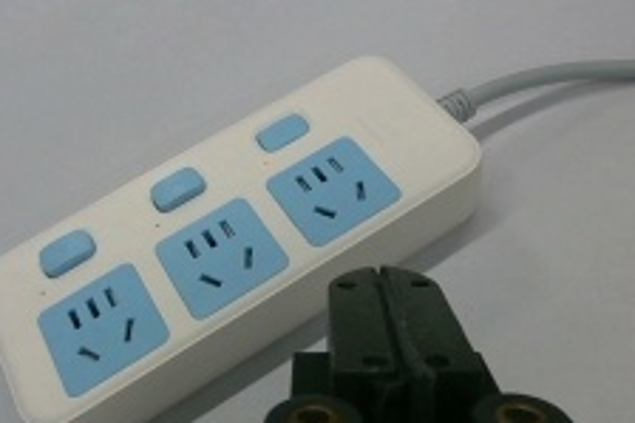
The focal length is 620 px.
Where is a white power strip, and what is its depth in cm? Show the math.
Position in the image: (180, 273)
Opposite edges: (8, 379), (439, 111)
Size in pixels = √((439 − 8)² + (379 − 111)²) = 508 px
Physical size ≈ 16.3 cm
Distance = focal length × physical size ÷ size in pixels = 620 × 16.3 ÷ 508 = 19.9 cm
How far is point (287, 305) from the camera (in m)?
0.19
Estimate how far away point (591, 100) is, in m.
0.25
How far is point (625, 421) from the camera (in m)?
0.18
